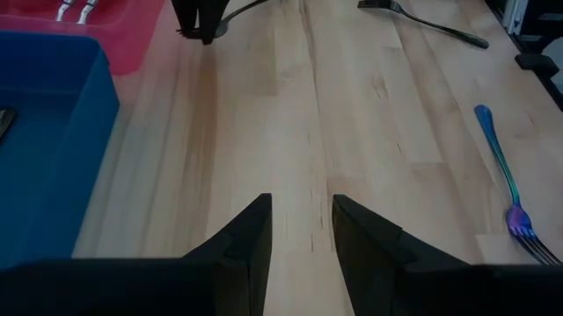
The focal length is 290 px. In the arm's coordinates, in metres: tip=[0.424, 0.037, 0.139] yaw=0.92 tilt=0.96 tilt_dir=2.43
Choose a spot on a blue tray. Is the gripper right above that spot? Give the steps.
Blue tray: at (35, 132)
Where the gripper would land: (281, 287)
Gap right in the image ≈ -0.239 m
Gap up in the image ≈ 0.129 m
Image right, in the arm's axes = (cos(yaw), sin(yaw)) = (cos(0.92), sin(0.92)) = (0.606, 0.796)
Image up, in the arm's axes = (-sin(yaw), cos(yaw)) = (-0.796, 0.606)
Move = gap right × image right + gap up × image up = -0.239 × (0.606, 0.796) + 0.129 × (-0.796, 0.606) = (-0.248, -0.112) m
Target = tip + move = (0.424, 0.037) + (-0.248, -0.112) = (0.176, -0.075) m
Length of the move = √((-0.248)² + (-0.112)²) = 0.272 m
Lined up (within 0.02 m)? 0.272 ≥ 0.02, so no
